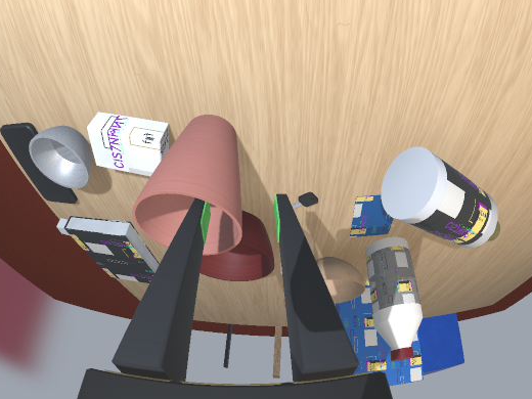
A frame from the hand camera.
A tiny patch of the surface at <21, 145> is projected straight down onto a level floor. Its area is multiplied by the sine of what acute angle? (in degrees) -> Approximately 90°.
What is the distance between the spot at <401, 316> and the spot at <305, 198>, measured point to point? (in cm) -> Approximately 18.9 centimeters.
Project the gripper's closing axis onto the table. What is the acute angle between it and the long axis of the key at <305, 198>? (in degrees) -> Approximately 38°.
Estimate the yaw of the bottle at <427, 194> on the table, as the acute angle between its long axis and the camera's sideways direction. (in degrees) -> Approximately 27°.
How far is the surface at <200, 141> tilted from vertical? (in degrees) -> Approximately 9°.
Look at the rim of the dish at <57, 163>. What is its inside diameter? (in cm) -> Approximately 7.2 centimeters.
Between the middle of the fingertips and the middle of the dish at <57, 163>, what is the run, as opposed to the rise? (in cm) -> Approximately 20.8 centimeters.
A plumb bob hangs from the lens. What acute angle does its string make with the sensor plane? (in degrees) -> Approximately 39°.
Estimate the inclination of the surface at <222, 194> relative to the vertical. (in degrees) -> Approximately 6°.
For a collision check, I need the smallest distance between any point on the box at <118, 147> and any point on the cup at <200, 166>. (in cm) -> Approximately 1.3 centimeters.
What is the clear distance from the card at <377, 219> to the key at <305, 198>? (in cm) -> Approximately 4.3 centimeters.
